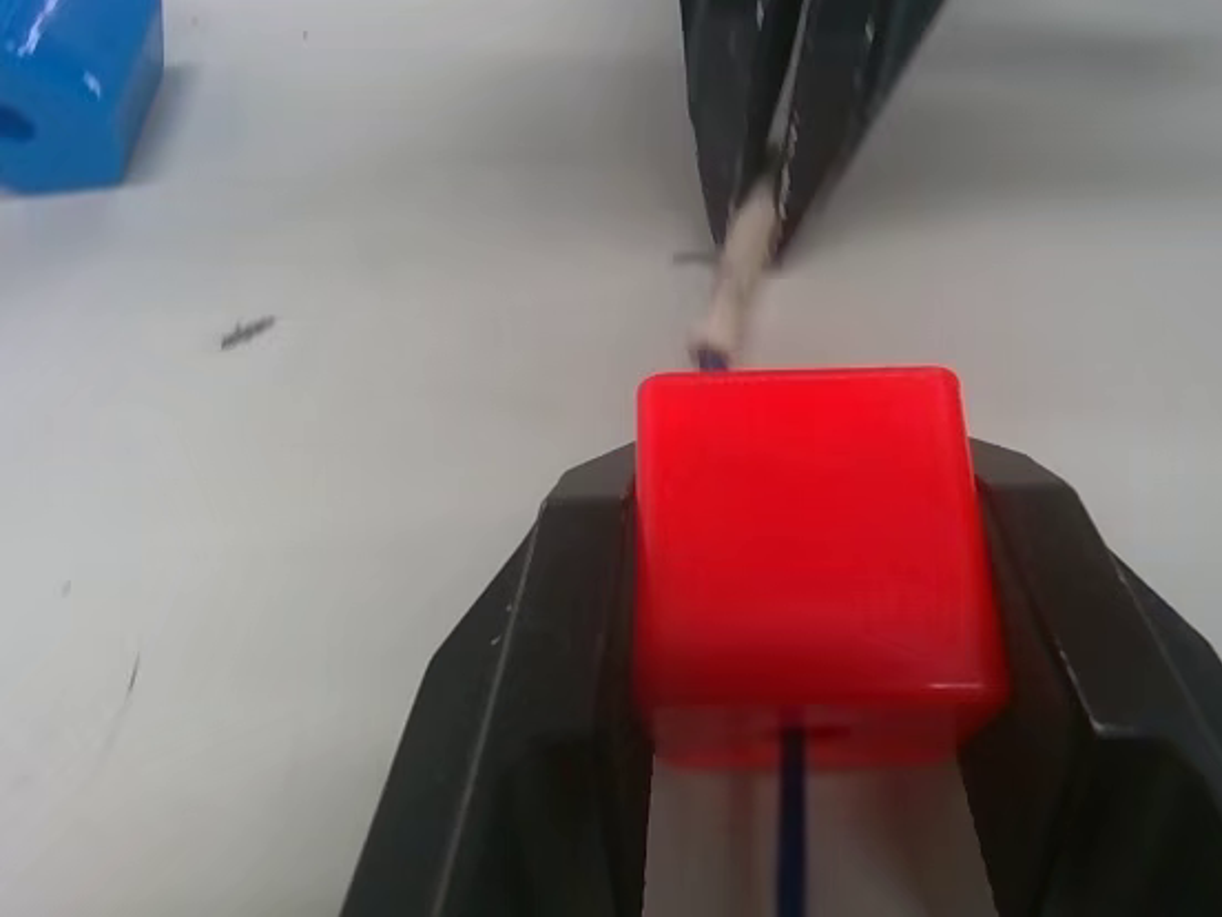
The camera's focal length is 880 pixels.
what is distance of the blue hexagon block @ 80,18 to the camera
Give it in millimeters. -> 127 mm
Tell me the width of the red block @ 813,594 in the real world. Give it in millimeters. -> 28 mm
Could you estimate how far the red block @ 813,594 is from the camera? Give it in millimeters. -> 69 mm
